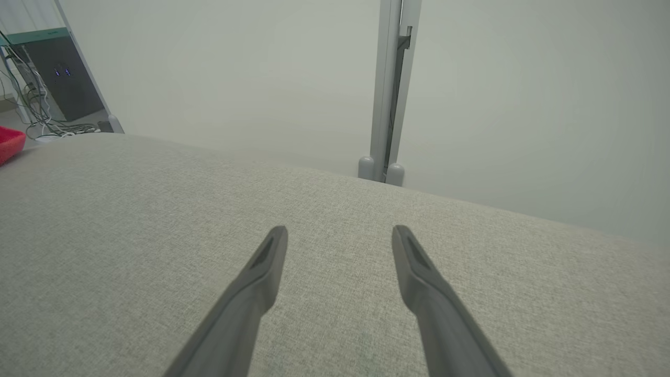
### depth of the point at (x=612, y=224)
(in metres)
0.474 metres

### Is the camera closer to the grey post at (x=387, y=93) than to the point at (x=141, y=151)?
No

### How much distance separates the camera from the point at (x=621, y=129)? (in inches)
15.5 inches

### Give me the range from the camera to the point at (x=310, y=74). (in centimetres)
56.5 centimetres

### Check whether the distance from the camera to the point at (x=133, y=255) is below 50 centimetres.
Yes

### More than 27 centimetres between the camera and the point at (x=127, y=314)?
No

